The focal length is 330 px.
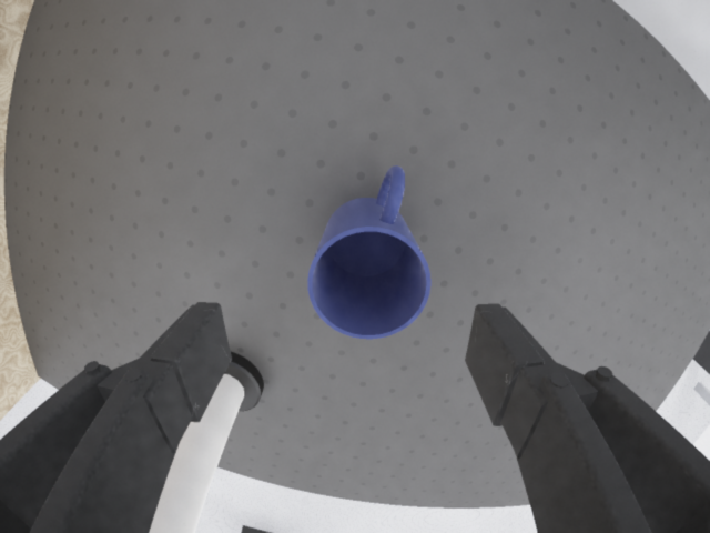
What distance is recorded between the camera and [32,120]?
0.826ft

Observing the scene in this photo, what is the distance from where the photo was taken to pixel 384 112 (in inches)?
10.54

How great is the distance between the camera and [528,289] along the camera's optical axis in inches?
12.95

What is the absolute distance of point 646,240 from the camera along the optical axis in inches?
11.91

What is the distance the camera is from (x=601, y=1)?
0.201 metres

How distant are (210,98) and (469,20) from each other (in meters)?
0.257

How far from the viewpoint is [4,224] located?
0.996 feet

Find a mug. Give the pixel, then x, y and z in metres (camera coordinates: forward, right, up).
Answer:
(369, 267), at (0.318, 0.015, -0.001)

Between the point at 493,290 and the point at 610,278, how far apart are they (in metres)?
0.174

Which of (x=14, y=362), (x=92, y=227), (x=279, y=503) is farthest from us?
(x=279, y=503)

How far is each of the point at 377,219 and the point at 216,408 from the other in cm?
25.9

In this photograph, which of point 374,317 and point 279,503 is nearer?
point 374,317

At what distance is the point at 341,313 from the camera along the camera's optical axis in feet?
0.789

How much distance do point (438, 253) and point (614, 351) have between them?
1.102ft

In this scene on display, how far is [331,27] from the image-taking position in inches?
9.37

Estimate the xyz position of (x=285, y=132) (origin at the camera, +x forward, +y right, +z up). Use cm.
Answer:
(27.5, -6.3, 12.2)

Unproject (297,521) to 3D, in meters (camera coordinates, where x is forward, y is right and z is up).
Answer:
(1.864, -0.421, -1.877)

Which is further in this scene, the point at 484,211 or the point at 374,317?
the point at 484,211
